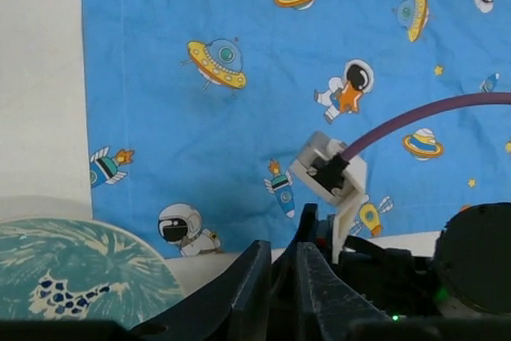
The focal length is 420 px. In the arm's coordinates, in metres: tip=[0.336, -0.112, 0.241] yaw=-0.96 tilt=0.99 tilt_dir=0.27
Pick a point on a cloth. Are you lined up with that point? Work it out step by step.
Cloth: pixel (231, 48)
Going straight down, the gripper lands at: (169, 227)
Error right in the picture ≈ 0.052 m
Error up in the picture ≈ 0.156 m
Picture right, in the arm's axes = (cos(yaw), sin(yaw)) = (cos(-0.96), sin(-0.96)) = (0.574, -0.819)
Picture up, in the arm's axes = (-sin(yaw), cos(yaw)) = (0.819, 0.574)
Move = error right * picture right + error up * picture up = 0.052 * (0.574, -0.819) + 0.156 * (0.819, 0.574) = (0.158, 0.047) m
Target = tip + move = (0.336, -0.112) + (0.158, 0.047) = (0.494, -0.065) m
Distance to move = sqrt(0.158^2 + 0.047^2) = 0.165 m
Lined up (within 0.02 m)? 0.165 >= 0.02, so no
